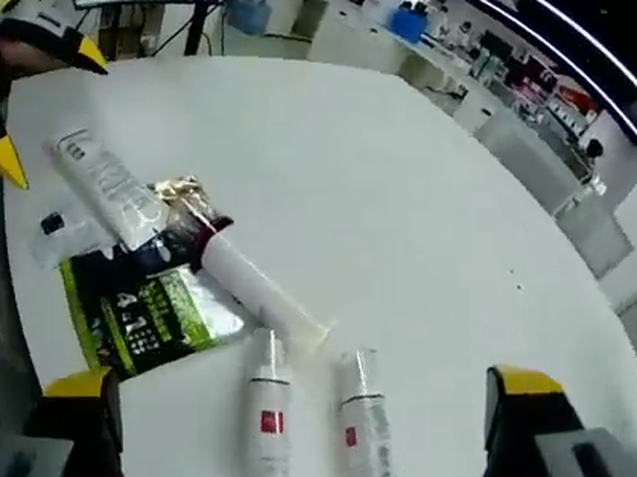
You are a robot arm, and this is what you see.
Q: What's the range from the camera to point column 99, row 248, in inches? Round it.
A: ~9 in
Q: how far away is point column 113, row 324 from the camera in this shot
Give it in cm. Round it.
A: ~19 cm
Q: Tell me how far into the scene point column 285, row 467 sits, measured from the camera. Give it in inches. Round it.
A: ~6 in
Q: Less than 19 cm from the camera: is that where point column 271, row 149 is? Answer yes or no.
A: no
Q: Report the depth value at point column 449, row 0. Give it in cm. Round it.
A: ~398 cm
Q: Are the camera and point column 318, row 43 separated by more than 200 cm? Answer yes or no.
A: yes
